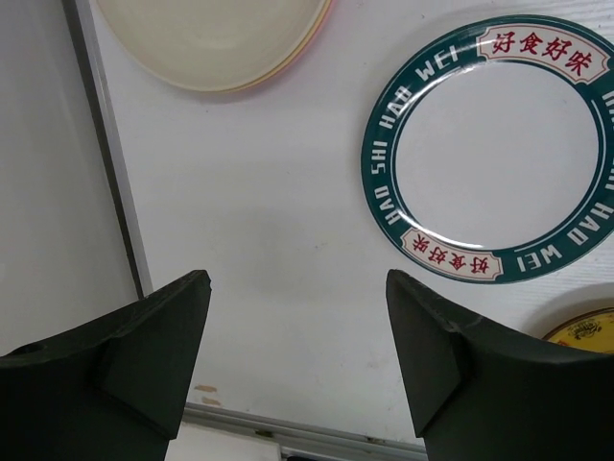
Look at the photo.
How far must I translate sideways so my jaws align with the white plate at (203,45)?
left 77 millimeters

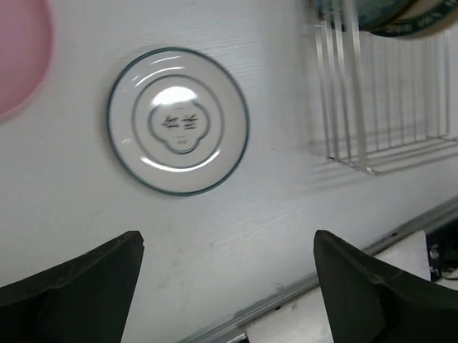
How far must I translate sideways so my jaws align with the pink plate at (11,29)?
left 227 millimeters

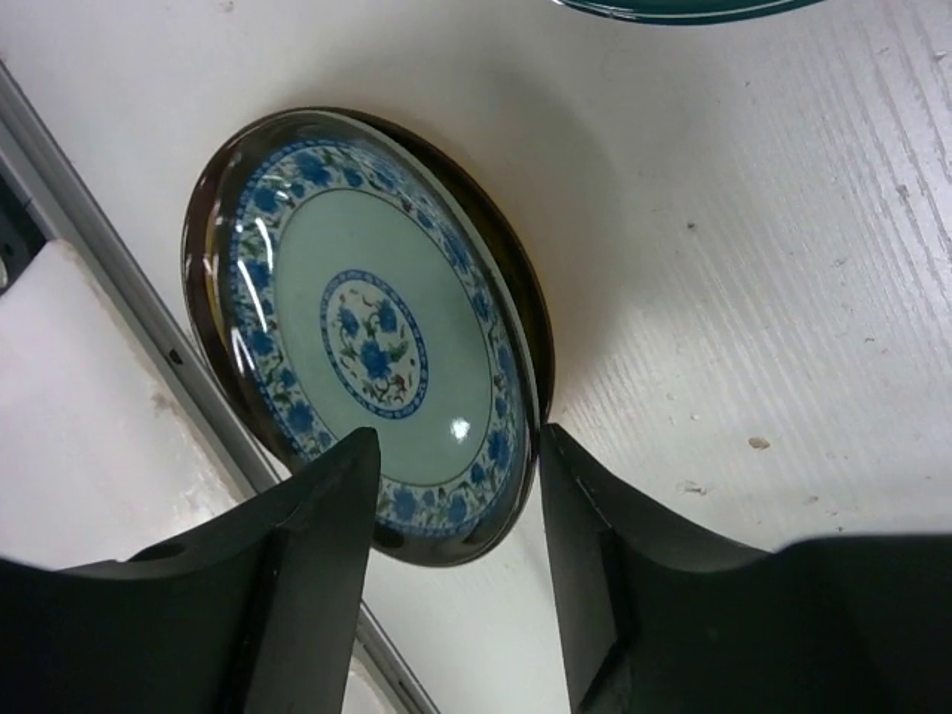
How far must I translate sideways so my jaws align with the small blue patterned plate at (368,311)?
left 32 millimeters

